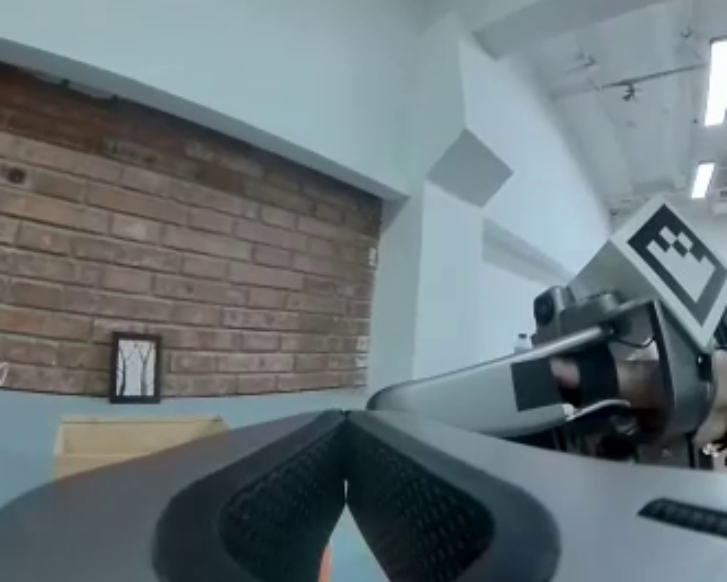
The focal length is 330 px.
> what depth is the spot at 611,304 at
134 mm.
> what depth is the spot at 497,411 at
123 mm.
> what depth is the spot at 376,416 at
111 mm.
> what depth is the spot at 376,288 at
1188 mm.
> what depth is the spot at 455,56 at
1012 mm.
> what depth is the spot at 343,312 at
1095 mm.
